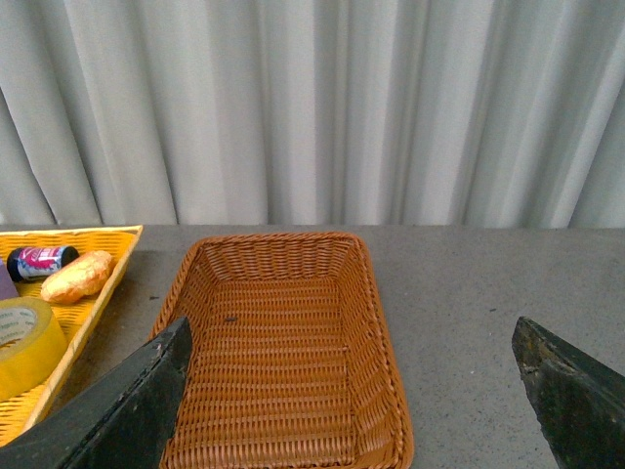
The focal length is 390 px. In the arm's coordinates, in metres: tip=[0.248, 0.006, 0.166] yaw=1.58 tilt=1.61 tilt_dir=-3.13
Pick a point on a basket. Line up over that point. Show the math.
Basket: at (381, 322)
Spot straight below the gripper: below the image
Offset right in the image ~ 0.055 m
Offset up in the image ~ 0.237 m
Image right, in the arm's axes = (cos(yaw), sin(yaw)) = (cos(1.58), sin(1.58)) = (-0.009, 1.000)
Image up, in the arm's axes = (-sin(yaw), cos(yaw)) = (-1.000, -0.009)
Move = offset right * image right + offset up * image up = 0.055 * (-0.009, 1.000) + 0.237 * (-1.000, -0.009) = (-0.237, 0.053) m
New position = tip + move = (0.248, 0.006) + (-0.237, 0.053) = (0.011, 0.059) m
Distance to move = sqrt((-0.237)**2 + 0.053**2) = 0.243 m
Lined up before the move (within 0.02 m)? 0.243 >= 0.02, so no
